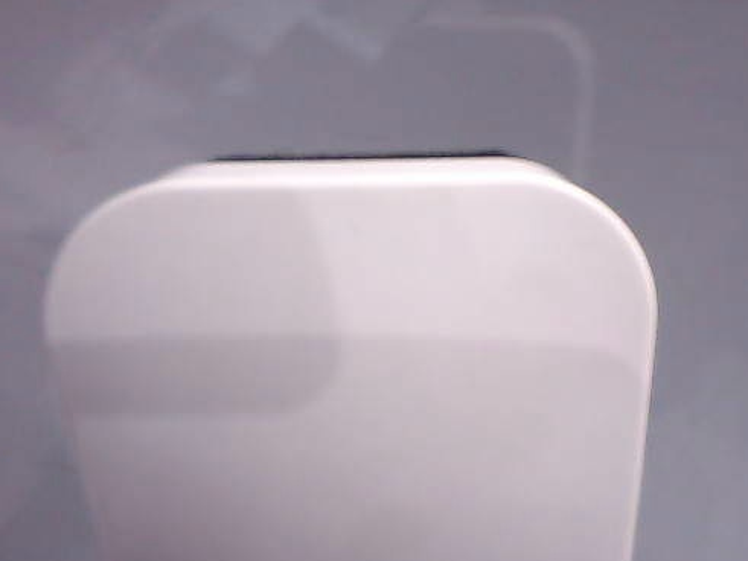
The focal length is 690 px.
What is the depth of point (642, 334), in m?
0.075
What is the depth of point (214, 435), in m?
0.075
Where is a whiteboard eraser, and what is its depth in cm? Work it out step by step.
Position in the image: (352, 439)
Edge pixels: (78, 456), (645, 435)
Apparent size = √((645 - 78)² + (456 - 435)²) = 567 px
Physical size ≈ 6.2 cm
Distance = focal length × physical size / apparent size = 690 × 6.2 / 567 = 7.5 cm
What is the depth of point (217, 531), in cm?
7.9
